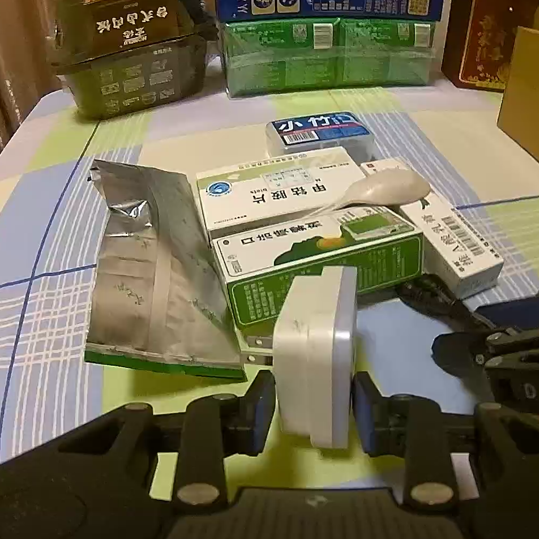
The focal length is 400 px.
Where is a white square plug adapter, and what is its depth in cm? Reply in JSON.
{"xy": [317, 354], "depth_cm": 13.5}
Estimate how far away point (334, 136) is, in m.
0.309
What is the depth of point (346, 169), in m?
0.286
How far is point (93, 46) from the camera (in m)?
0.323
